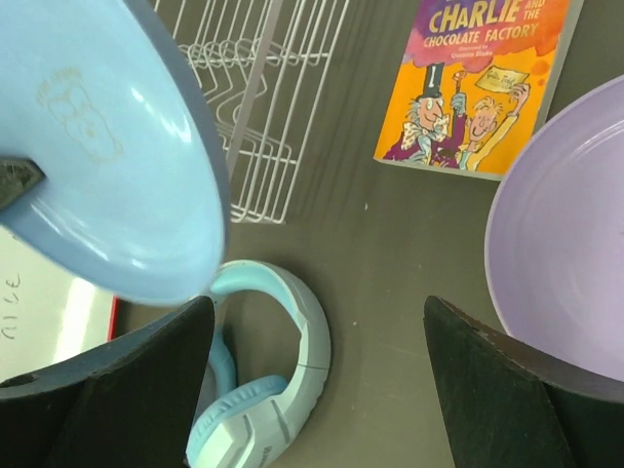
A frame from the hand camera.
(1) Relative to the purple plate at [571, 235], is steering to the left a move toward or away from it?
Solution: Away from.
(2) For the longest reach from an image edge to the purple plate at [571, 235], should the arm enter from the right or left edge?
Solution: Left.
